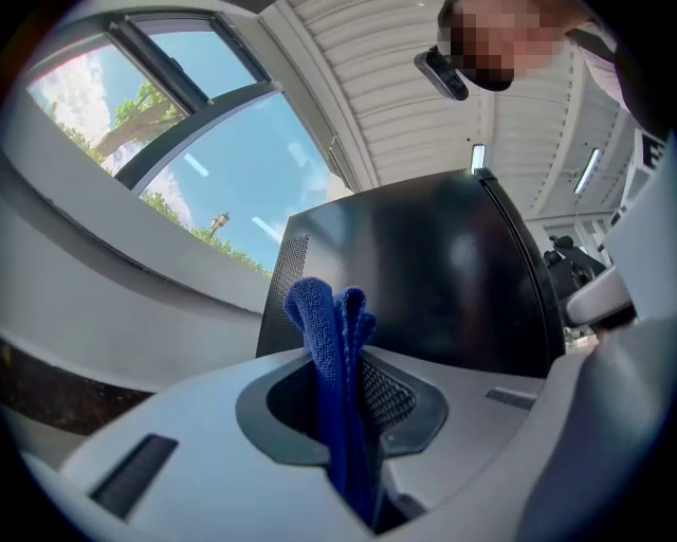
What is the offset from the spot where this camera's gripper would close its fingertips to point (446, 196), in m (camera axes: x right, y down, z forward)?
(0.146, -0.153, 0.077)

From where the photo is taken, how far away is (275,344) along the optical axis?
0.676 ft

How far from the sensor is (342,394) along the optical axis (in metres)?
0.07

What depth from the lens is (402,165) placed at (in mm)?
2356

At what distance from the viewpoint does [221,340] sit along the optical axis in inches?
10.99

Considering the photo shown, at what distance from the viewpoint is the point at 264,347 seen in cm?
21.2

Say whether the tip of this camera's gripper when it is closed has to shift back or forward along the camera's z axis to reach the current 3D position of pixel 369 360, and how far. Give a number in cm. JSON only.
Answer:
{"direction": "back", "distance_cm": 2.9}

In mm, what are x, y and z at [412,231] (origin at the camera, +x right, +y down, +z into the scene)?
(95, -46, 190)

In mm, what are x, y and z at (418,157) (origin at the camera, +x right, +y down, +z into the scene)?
(1346, -1827, 2170)

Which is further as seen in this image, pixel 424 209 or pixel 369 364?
pixel 424 209

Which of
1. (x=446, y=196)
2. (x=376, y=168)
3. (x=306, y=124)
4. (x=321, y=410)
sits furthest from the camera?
(x=376, y=168)

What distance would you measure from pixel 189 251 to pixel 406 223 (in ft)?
1.18

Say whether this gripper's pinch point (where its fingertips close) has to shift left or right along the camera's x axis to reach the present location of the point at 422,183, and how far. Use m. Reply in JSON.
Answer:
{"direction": "right", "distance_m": 0.124}

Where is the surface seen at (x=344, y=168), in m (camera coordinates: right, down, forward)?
(0.102, -1.344, 1.974)

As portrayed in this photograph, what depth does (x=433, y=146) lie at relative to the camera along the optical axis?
6.388 ft

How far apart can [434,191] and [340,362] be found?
24.6 centimetres

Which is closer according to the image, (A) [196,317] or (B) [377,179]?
(A) [196,317]

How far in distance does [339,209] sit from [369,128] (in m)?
2.57

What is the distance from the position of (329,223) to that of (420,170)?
3.06 meters

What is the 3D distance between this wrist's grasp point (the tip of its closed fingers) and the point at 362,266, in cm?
10.8

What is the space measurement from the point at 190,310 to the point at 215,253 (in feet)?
0.40

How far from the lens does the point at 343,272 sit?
0.21 metres

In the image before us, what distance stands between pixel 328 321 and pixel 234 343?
34.4 cm

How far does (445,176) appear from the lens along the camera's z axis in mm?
200

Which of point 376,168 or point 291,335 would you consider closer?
point 291,335

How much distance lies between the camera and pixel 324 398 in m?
0.07

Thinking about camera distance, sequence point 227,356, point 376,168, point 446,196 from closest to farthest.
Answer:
1. point 446,196
2. point 227,356
3. point 376,168
